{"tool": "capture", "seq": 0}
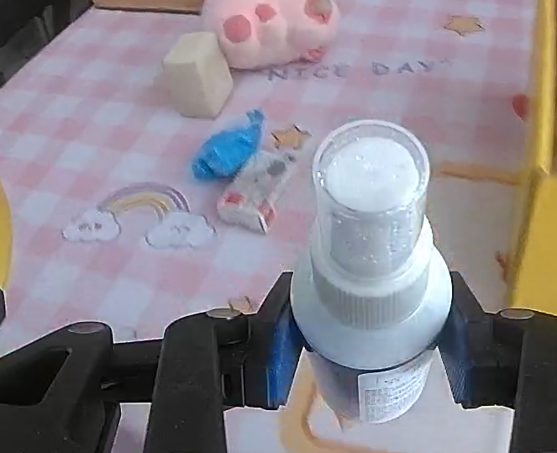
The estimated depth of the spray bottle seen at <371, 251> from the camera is 8.8cm.
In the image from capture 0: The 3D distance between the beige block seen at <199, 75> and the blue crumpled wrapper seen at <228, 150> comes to 7.4cm.
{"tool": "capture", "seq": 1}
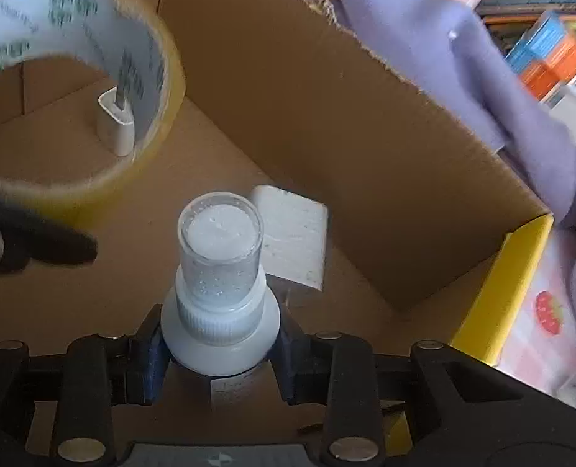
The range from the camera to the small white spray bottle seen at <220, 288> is 8.8cm.
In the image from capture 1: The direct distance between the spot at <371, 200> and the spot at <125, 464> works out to 19.9cm.
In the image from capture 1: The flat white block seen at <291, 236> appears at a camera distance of 23.2cm.
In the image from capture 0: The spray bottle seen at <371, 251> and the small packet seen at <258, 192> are 30.1cm apart.
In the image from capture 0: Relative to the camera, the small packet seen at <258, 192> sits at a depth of 38.7cm.
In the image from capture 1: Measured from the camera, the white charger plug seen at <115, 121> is 22.5cm away.
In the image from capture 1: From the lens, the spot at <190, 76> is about 27.1cm away.
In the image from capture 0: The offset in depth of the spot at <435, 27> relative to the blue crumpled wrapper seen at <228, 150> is 11.4cm.
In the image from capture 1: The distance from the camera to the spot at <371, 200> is 23.5cm.
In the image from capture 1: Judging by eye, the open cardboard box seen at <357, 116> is 21.3cm from the camera.
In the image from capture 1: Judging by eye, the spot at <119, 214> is 23.2cm from the camera.
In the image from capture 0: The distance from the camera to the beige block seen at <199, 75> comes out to 43.9cm.
